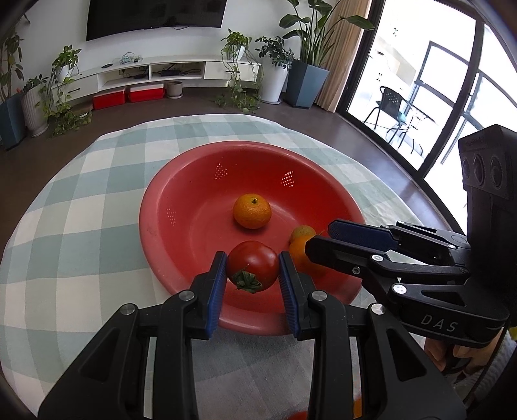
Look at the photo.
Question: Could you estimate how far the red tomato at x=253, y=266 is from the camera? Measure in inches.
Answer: It's 4.0 inches away.

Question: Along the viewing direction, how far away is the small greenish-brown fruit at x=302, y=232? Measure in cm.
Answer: It's 18.8 centimetres away.

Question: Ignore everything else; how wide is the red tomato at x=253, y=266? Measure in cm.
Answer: Roughly 2.9 centimetres.

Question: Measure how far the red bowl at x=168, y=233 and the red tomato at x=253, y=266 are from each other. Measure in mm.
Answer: 80 millimetres

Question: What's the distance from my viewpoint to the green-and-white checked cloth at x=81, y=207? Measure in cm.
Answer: It's about 17.2 centimetres away.

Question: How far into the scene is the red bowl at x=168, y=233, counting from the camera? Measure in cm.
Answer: Somewhere near 14.6 centimetres.

